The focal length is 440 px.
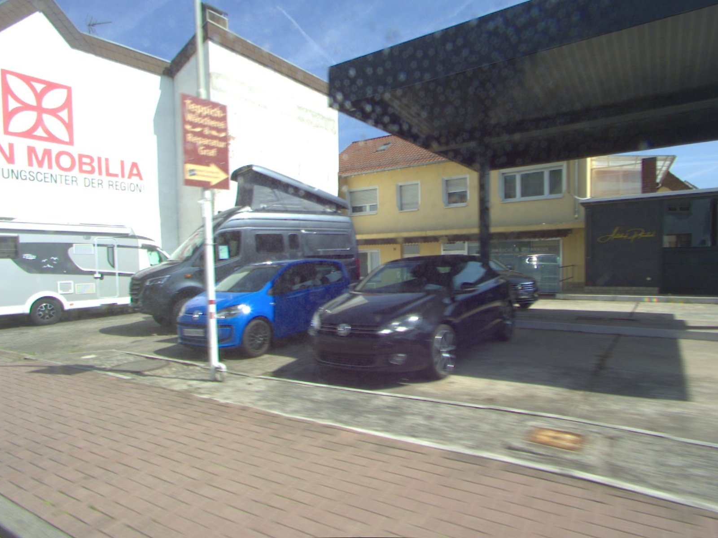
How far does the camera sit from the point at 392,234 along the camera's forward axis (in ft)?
68.6

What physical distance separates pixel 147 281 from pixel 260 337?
311 cm

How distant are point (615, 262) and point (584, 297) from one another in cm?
152

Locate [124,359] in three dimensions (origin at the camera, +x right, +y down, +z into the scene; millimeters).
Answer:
(-3540, 1312, 6660)

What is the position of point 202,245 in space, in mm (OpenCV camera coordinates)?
(-3726, -526, 10512)

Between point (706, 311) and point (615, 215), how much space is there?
4159 millimetres

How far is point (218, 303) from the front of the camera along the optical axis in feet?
23.5

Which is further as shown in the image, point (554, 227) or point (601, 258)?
point (554, 227)

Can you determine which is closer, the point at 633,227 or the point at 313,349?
the point at 313,349

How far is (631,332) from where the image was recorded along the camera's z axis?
7.48 meters

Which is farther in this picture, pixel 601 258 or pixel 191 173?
pixel 601 258

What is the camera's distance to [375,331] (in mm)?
5121

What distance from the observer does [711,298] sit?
38.9 ft

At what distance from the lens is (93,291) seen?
45.0ft

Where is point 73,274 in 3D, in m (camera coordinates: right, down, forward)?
(-8.57, 0.16, 13.32)

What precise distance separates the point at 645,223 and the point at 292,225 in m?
12.9

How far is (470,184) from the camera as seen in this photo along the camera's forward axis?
777 inches

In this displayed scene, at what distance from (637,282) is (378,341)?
11737mm

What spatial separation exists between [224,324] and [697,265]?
13.2 meters

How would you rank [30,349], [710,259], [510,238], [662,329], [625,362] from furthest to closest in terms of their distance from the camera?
[510,238] → [710,259] → [30,349] → [662,329] → [625,362]

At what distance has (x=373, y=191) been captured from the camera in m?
22.6

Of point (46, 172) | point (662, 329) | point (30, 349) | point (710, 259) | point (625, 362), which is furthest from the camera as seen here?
point (46, 172)

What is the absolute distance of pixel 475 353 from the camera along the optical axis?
6395 millimetres
